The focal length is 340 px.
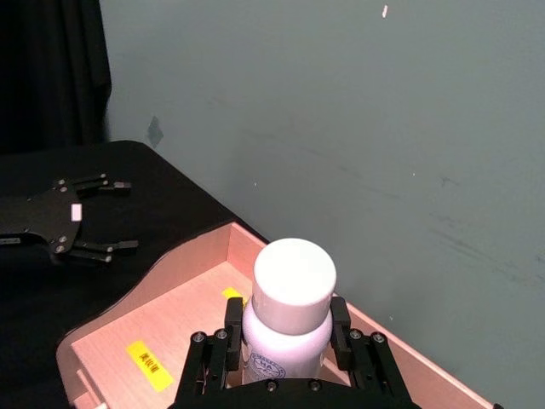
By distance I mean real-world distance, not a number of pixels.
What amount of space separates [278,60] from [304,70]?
0.048 m

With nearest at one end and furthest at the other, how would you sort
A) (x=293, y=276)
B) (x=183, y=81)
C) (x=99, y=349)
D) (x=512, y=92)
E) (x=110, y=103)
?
1. (x=293, y=276)
2. (x=99, y=349)
3. (x=512, y=92)
4. (x=183, y=81)
5. (x=110, y=103)

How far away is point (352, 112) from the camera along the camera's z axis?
16.17 inches

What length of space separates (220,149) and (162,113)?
204 mm

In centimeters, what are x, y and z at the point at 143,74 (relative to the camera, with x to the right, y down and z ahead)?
(-28.1, -28.9, 73.9)

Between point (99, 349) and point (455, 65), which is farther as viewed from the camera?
point (455, 65)

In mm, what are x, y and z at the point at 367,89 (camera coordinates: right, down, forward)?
(113, -134, 390)

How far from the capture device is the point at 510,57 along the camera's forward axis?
11.41 inches

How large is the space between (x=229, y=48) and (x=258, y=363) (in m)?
0.500

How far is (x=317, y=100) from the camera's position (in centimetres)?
44.2

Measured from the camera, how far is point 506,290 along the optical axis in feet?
1.126

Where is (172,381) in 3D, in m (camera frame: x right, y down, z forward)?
(-0.077, 0.138, 0.260)

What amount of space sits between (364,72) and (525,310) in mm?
304

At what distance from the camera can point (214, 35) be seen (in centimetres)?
54.5

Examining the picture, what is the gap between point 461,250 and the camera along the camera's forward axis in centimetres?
36.4

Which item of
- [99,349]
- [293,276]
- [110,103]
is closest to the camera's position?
[293,276]

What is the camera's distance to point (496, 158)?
0.318 meters

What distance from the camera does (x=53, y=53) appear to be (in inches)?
30.57

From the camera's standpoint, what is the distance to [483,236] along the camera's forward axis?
0.345 m

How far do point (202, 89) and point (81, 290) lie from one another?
385 mm

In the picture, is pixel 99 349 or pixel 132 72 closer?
pixel 99 349

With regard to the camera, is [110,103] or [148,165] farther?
[110,103]

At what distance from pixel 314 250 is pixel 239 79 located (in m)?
0.453
